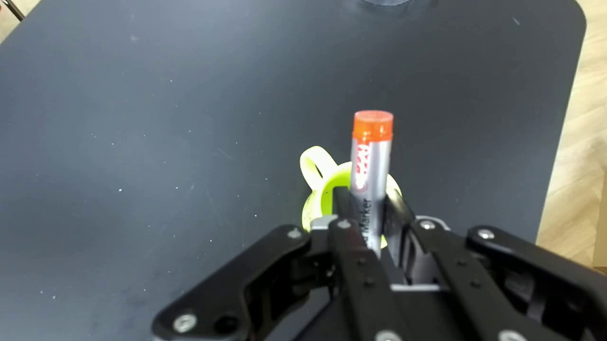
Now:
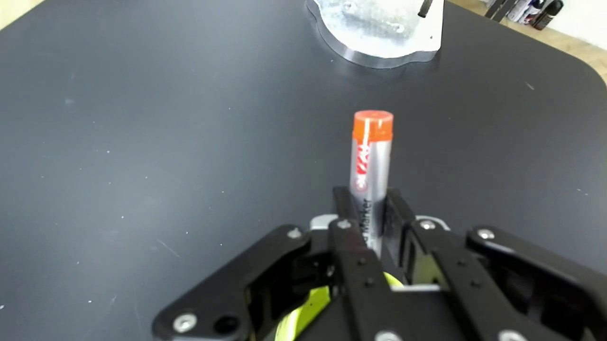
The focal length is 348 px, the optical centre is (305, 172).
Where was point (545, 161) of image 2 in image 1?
[517, 90]
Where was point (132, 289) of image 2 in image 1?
[204, 180]
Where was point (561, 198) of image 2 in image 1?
[523, 120]
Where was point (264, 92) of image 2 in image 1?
[289, 29]
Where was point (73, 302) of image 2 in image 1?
[166, 187]
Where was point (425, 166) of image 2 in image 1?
[417, 93]
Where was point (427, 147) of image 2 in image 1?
[421, 78]
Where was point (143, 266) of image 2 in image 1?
[209, 165]
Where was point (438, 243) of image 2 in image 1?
on the gripper
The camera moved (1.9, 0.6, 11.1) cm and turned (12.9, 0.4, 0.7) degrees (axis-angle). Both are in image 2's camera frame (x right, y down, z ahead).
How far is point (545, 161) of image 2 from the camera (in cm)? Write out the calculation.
Same point in image 1: (517, 90)
Lens distortion: small
With the camera's turn undone = (517, 90) rotated by (-12.9, -0.4, -0.7) degrees = (507, 168)
Disparity in x = 507 - 545 = -38 px
Pixels from centre = 507 - 305 = 202 px
Depth = (focal length · move right - pixels from centre · move ahead) / disparity = (348 · 1.9 - 202 · 11.1) / (-38) = (661.2 - 2242.2) / (-38) = -1581 / (-38) = 41.6 cm
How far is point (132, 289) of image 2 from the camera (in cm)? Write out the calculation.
Same point in image 1: (204, 180)
Lens distortion: small
With the camera's turn undone = (204, 180) rotated by (-12.9, -0.4, -0.7) degrees = (199, 262)
Disparity in x = 199 - 132 = 67 px
Pixels from centre = 199 - 305 = -106 px
Depth = (focal length · move right - pixels from centre · move ahead) / disparity = (348 · 1.9 - (-106) · 11.1) / 67 = (661.2 - (-1176.6)) / 67 = 1837.8 / 67 = 27.4 cm
